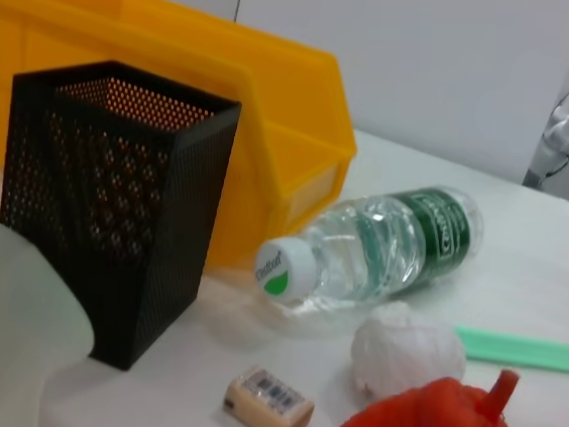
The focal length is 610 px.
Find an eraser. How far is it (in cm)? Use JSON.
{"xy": [268, 399], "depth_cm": 25.4}
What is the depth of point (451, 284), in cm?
41.9
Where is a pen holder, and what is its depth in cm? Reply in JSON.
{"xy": [111, 215], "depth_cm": 24.1}
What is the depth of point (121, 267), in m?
0.246
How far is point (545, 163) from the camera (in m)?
1.835
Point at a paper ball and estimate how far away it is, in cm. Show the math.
Location: (409, 354)
Opposite edges: (351, 359), (455, 334)
Size in pixels = sqrt((455 - 351)^2 + (359 - 334)^2) = 107 px
True size ≈ 4.8 cm
Depth = focal length * true size / size in pixels = 610 * 4.8 / 107 = 27.4 cm
